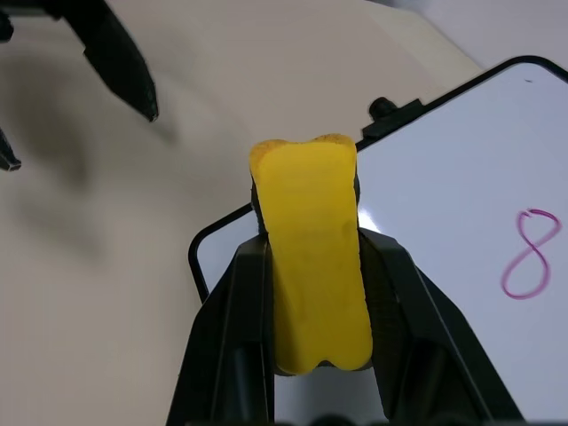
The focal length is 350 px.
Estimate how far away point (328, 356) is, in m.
0.082
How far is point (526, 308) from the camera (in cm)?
12.7
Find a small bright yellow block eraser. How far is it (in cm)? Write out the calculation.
Location: (304, 179)
Endpoints: (301, 143), (320, 362)
Span in the image = sqrt((320 - 301)^2 + (362 - 143)^2) = 220 px
Actual span ≈ 5.5 cm
Distance from the camera = focal length * actual span / span in the image = 350 * 5.5 / 220 = 8.8 cm
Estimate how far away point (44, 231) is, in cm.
21.1
